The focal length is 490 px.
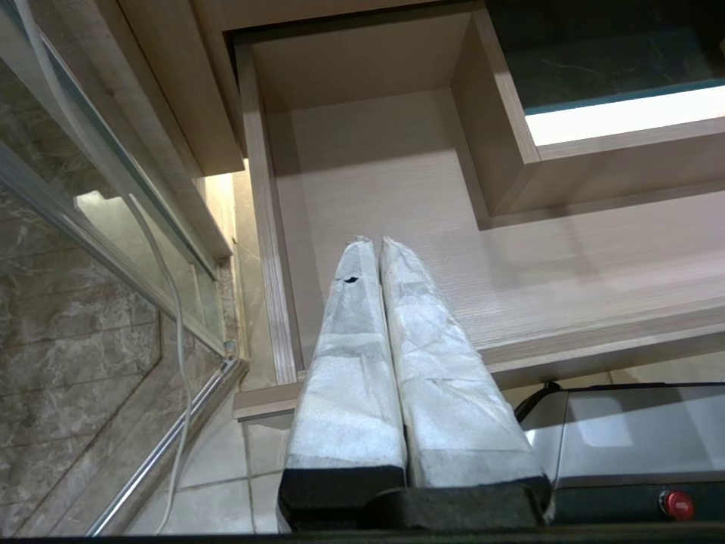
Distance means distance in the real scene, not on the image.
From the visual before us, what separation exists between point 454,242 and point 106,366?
55.7 centimetres

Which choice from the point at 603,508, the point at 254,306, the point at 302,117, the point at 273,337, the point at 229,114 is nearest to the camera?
the point at 273,337

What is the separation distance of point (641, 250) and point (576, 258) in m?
0.079

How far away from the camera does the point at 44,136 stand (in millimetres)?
300

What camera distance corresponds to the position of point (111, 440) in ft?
2.229

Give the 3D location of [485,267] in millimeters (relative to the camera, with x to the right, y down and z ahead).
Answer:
(140, -4, 573)

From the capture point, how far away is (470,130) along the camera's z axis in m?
0.611

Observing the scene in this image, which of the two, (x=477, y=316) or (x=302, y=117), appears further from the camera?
(x=302, y=117)

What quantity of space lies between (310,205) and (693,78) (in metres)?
0.592

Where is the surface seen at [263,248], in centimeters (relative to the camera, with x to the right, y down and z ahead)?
(-9.1, -2.0, 43.2)

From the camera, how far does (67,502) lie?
25.36 inches

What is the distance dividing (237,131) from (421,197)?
0.802 ft

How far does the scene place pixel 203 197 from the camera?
0.632 m

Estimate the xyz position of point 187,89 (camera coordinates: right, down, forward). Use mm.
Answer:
(-190, -196, 512)

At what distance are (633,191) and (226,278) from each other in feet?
1.955

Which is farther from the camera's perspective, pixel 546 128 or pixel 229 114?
pixel 546 128

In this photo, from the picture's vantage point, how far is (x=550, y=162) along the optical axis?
498 millimetres

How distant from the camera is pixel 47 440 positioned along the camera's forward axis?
2.208 ft

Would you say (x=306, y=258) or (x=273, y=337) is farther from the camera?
(x=306, y=258)

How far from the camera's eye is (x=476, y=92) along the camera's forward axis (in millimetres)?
572

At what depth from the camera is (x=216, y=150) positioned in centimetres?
62.3

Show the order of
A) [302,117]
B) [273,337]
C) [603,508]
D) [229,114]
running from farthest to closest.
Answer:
1. [302,117]
2. [229,114]
3. [603,508]
4. [273,337]

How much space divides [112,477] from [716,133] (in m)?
0.846
